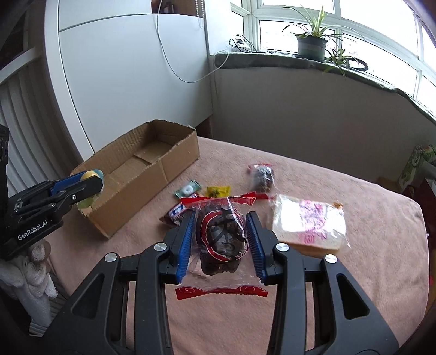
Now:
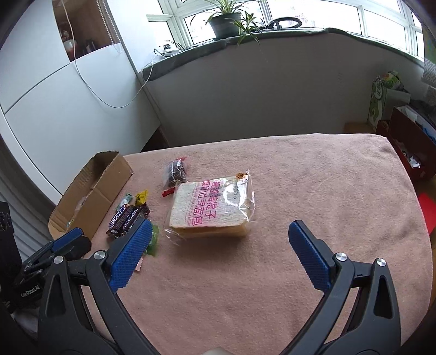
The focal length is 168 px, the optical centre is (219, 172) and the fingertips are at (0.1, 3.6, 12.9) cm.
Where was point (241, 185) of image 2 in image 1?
[340, 215]
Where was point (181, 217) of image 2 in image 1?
[291, 232]
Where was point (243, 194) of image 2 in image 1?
[344, 223]
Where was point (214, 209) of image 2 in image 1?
[324, 232]
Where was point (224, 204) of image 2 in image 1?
[331, 229]
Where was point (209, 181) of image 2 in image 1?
[311, 202]
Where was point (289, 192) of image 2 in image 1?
[359, 229]
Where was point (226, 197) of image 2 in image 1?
[331, 223]
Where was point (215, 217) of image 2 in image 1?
[326, 239]
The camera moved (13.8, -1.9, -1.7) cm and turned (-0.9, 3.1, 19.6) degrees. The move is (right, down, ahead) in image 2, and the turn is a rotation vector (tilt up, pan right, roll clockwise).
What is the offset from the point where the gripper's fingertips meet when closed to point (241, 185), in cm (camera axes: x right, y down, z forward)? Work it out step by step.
Same point in image 1: (340, 215)
Lens distortion: too large to triangulate
Estimated depth ≈ 20.5 cm
Right of the camera = (x − centre x) × depth ÷ focal length = (241 − 219) × 20.5 ÷ 168 = 2.7 cm
Down from the camera = (y − centre y) × depth ÷ focal length = (185 − 172) × 20.5 ÷ 168 = 1.6 cm
Offset = (right, down, depth) − fingertips = (2.7, 1.6, 20.5) − (0.1, 3.6, 12.9) = (2.6, -2.0, 7.6) cm
Would closing now pinch that exact spot? no
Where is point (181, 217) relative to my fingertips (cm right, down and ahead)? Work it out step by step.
Same point in image 1: (291, 232)
Lens distortion: too large to triangulate
Estimated depth ≈ 20.3 cm
Right of the camera ≈ -4.7 cm
Down from the camera ≈ 5.6 cm
Offset = (right, down, depth) − fingertips = (-4.7, 5.6, 20.3) − (0.1, 3.6, 12.9) = (-4.8, 2.0, 7.4) cm
Would closing now pinch that exact spot? no
